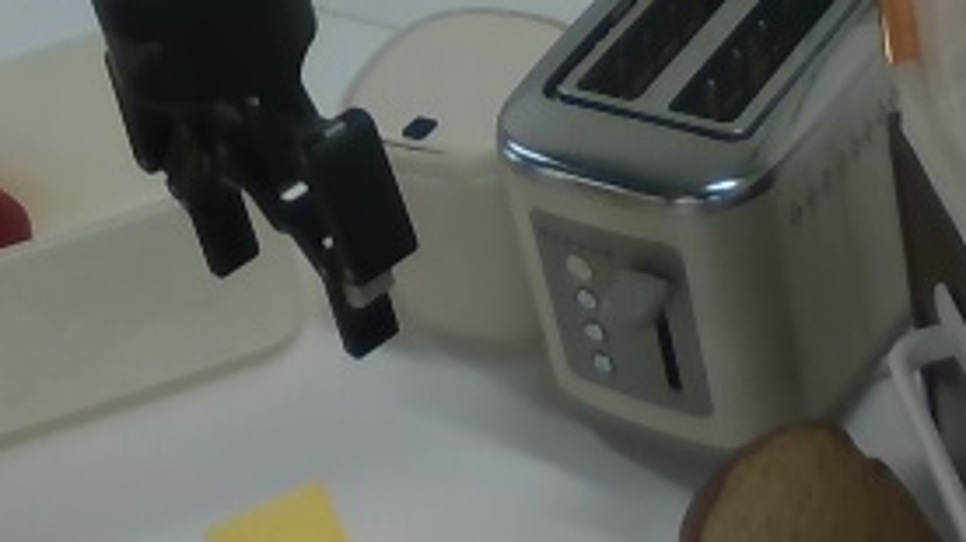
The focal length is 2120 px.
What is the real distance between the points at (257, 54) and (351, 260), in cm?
7.9
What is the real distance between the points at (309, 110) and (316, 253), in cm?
5.3
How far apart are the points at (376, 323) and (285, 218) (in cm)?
5.4
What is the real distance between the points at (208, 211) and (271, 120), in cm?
10.9
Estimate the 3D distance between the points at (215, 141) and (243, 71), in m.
0.041
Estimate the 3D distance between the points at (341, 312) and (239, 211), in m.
0.093
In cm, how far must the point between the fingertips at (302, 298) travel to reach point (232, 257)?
4.4
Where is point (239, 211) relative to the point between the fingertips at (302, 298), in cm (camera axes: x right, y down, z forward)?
-2.7, -3.1, 2.6
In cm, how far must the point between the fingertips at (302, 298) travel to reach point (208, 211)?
5.3
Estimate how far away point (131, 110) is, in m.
0.830
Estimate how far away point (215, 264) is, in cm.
84.8
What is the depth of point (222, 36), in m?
0.726
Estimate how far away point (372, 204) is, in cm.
73.8
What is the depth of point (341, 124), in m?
0.731
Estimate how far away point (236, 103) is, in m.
0.753
